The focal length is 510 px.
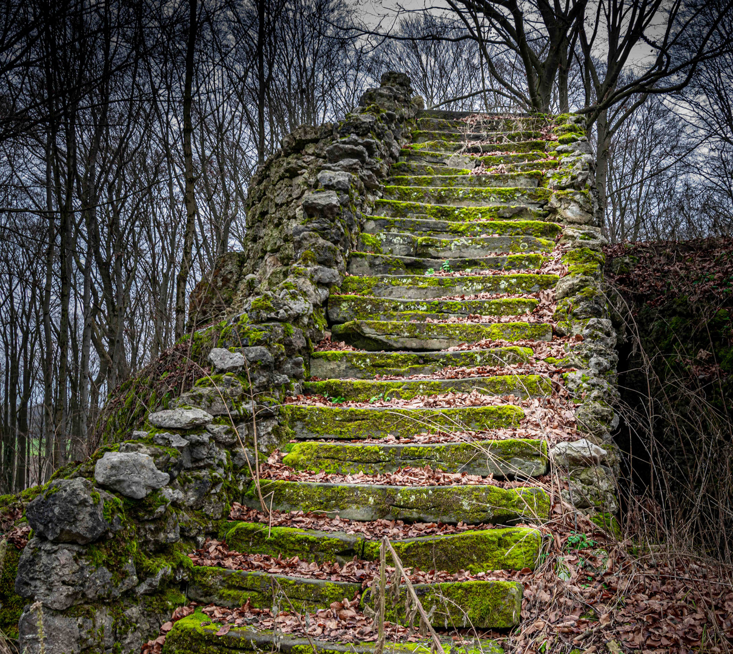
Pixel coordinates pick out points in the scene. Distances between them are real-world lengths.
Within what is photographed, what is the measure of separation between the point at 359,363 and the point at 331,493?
1.62 m

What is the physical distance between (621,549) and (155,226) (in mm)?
13105

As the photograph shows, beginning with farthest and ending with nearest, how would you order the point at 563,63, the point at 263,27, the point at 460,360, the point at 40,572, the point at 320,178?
the point at 563,63 > the point at 263,27 > the point at 320,178 > the point at 460,360 > the point at 40,572

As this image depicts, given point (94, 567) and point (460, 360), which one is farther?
point (460, 360)

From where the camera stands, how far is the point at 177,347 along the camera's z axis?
6613mm

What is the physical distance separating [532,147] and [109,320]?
9.55 meters

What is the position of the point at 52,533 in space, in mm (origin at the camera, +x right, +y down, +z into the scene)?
(-1527, 1006, 2496)

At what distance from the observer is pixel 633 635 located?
8.14ft

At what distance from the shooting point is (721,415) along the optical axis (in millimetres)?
5020

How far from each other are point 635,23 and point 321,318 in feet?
35.1

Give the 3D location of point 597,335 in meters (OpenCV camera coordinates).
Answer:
(2.08, 0.08, 4.62)

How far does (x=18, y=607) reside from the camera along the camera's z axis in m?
2.76

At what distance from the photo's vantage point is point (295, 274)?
5387mm

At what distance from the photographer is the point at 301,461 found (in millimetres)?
3982

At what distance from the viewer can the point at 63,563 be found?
97.5 inches

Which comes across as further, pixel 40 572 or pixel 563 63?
pixel 563 63

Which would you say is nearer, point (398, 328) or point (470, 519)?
point (470, 519)

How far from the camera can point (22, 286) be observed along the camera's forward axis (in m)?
14.6

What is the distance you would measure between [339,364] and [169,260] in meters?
9.65

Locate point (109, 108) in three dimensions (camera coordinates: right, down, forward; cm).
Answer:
(-472, -402, 945)

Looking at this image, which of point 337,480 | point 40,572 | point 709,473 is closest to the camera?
point 40,572

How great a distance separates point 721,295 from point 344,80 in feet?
38.6

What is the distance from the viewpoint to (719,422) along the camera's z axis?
12.6 ft
